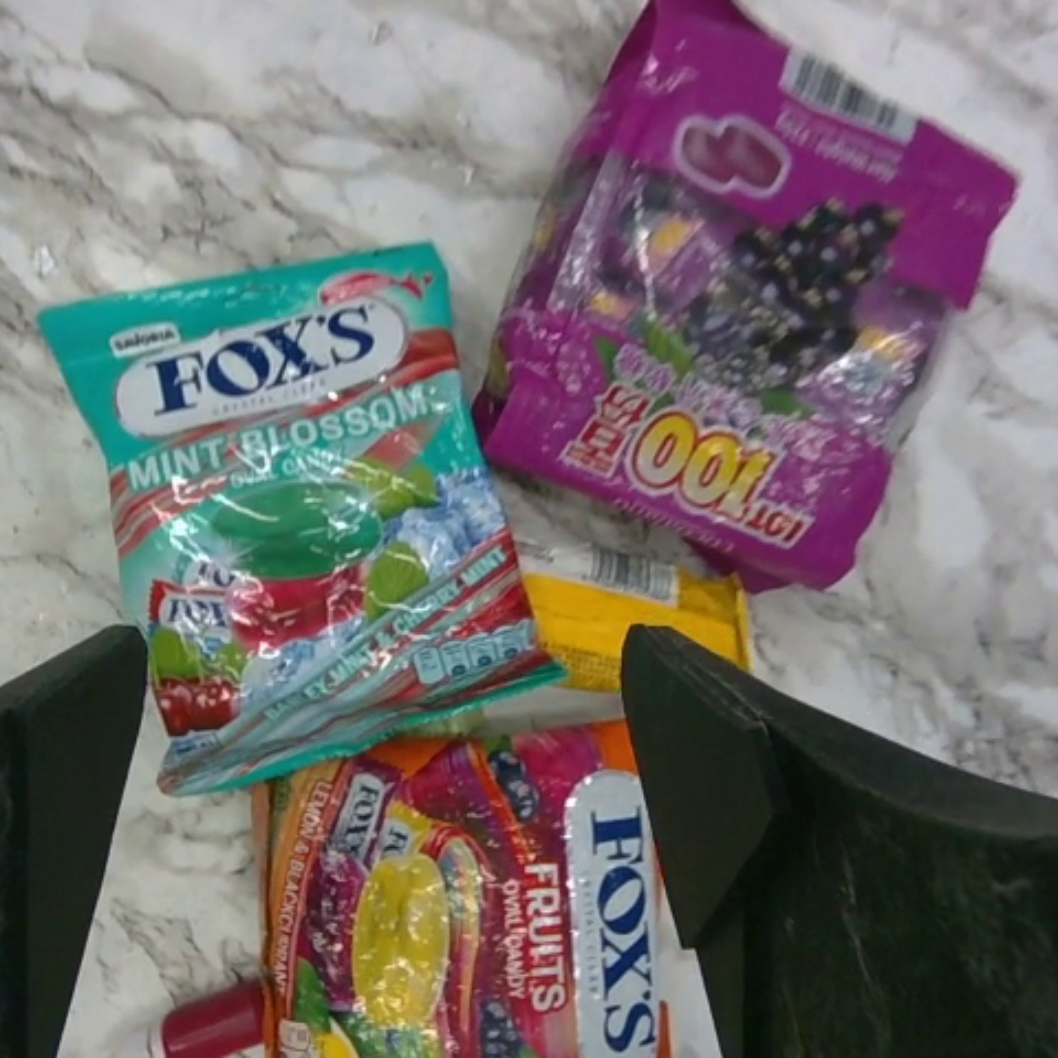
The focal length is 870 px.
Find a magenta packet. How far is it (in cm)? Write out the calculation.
Position in the image: (759, 241)
Opposite edges: (639, 512), (839, 70)
Apparent size = √((839 - 639)² + (512 - 70)²) = 485 px
Physical size ≈ 15.5 cm
Depth = focal length · physical size / apparent size = 870 · 15.5 / 485 = 27.8 cm
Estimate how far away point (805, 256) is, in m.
0.266
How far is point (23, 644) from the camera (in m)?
0.300
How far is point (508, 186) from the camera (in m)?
0.316
